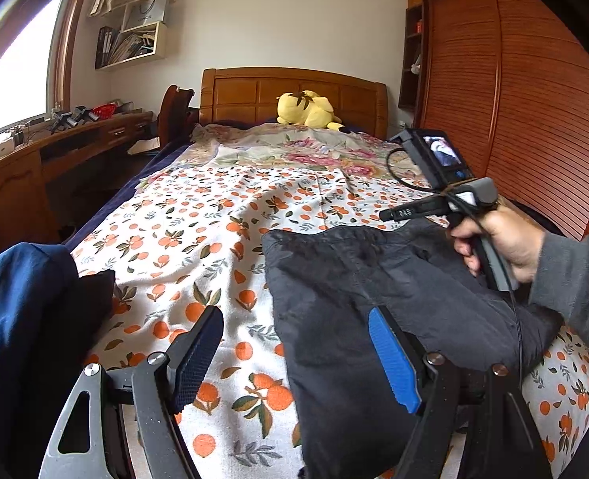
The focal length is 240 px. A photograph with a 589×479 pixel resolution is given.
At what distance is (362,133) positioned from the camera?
152.2 cm

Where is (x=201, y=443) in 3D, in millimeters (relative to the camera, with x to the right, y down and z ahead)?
(-67, 146, 120)

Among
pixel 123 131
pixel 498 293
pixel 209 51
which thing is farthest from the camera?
pixel 209 51

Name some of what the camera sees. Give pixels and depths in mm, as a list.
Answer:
- orange-print sheet [191,236]: 376 mm
- headboard [294,90]: 1496 mm

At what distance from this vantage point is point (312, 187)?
2.036 feet

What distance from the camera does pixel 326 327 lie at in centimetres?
18.2

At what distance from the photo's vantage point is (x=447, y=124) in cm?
114.7

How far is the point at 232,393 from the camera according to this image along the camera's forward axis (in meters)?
0.169

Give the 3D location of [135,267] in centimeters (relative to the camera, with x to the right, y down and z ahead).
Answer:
(-23.0, 3.7, 29.9)

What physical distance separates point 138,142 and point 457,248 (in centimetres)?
159.5

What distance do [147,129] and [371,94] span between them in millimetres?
1645

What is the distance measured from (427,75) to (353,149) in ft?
2.782

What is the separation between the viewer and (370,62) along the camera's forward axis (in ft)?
4.902

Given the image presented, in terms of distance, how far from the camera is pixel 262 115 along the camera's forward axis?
4.994ft

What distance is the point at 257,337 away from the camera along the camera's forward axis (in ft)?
0.740

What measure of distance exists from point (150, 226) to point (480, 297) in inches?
20.36

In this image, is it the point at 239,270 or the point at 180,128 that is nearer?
the point at 239,270
